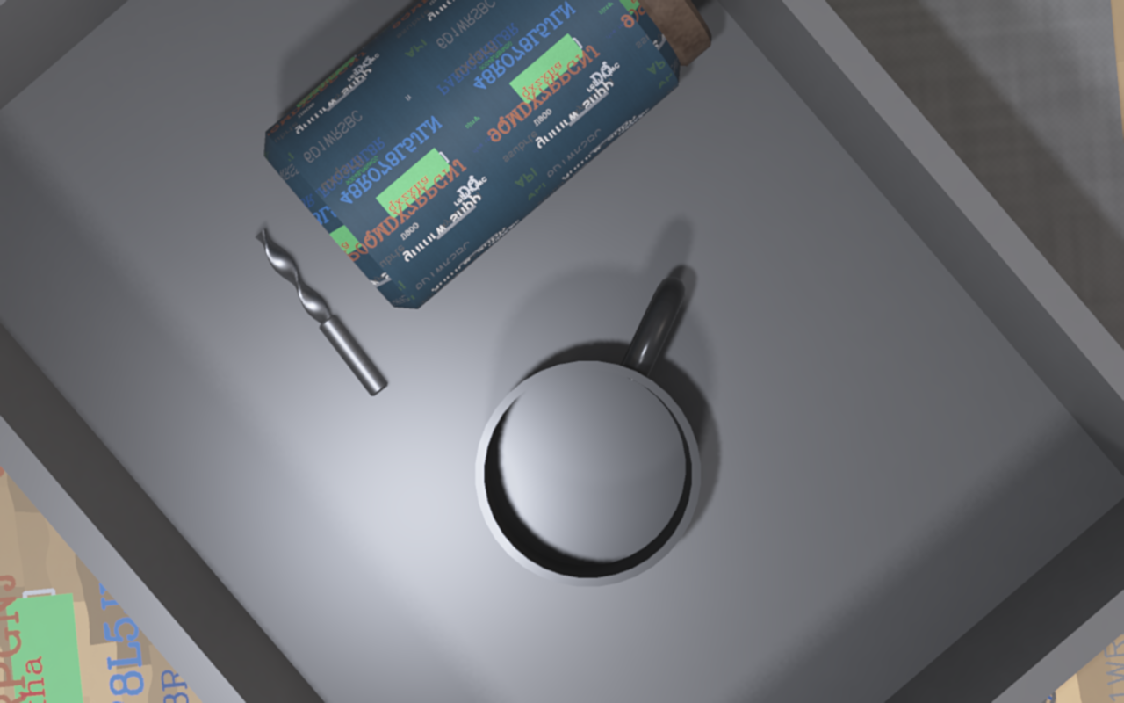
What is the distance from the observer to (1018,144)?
1316 millimetres

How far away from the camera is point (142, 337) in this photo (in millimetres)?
1315

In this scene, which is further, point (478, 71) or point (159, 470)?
point (159, 470)

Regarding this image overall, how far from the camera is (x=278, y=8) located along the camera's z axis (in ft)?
4.314

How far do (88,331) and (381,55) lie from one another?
0.166 metres

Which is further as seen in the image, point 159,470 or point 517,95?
point 159,470

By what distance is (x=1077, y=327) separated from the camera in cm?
114.8

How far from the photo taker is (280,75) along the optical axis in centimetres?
131.5

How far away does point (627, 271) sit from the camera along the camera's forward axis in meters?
1.315

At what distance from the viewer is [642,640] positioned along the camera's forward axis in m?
1.315

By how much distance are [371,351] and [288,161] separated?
110 millimetres

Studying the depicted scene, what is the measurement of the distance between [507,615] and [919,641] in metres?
0.153

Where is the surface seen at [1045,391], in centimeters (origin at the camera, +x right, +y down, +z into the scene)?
(17.9, 1.5, 131.5)

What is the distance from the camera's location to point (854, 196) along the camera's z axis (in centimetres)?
131.5

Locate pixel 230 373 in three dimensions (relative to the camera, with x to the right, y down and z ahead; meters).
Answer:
(-0.123, 0.008, 1.315)

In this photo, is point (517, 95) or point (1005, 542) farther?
point (1005, 542)

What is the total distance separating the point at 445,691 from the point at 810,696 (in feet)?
0.442

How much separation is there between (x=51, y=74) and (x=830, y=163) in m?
0.290

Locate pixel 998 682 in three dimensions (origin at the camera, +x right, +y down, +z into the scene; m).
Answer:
(0.144, 0.109, 1.171)

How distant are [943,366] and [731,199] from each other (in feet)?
0.328

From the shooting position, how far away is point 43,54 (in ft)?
4.208
